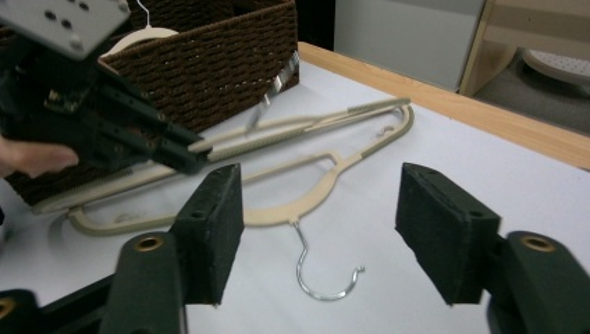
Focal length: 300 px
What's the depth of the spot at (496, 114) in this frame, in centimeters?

41 centimeters

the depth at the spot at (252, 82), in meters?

0.42 meters

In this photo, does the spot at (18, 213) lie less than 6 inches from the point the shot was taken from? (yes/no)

no

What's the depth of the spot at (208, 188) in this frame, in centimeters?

9 centimeters

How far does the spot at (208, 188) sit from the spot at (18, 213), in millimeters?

359 millimeters

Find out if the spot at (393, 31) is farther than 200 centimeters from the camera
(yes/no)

no

